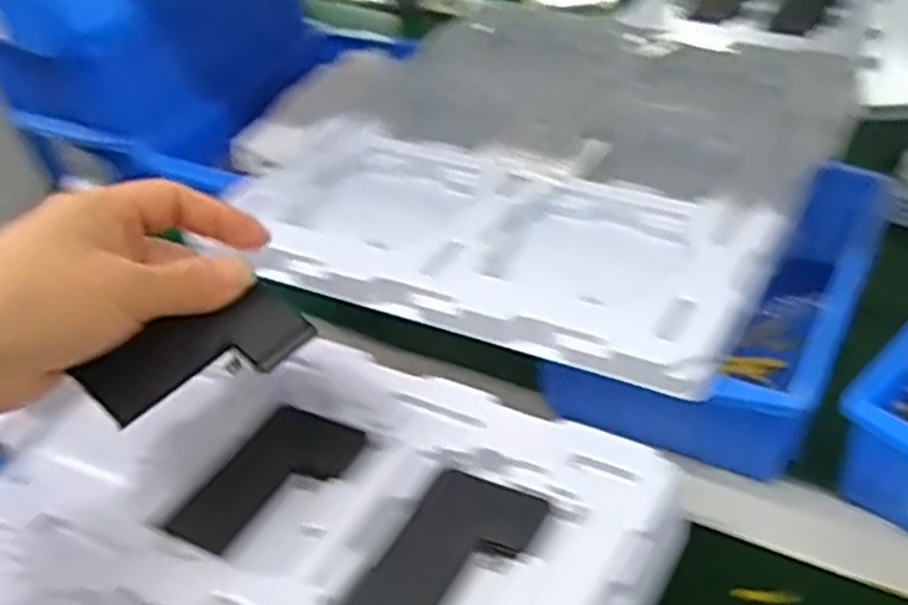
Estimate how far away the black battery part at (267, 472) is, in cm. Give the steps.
Edges: (330, 419), (201, 549)
Real size: about 8.1 cm
Size in pixels = sqrt((330 - 201)^2 + (549 - 419)^2) = 183 px
Focal length: about 840 px
Distance = focal length * real size / size in pixels = 840 * 8.1 / 183 = 37.2 cm
